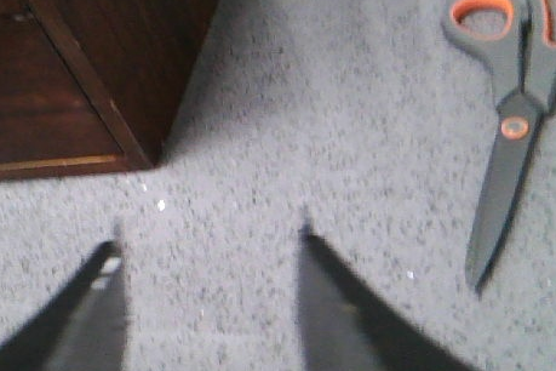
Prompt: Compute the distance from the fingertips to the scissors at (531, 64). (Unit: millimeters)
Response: 239

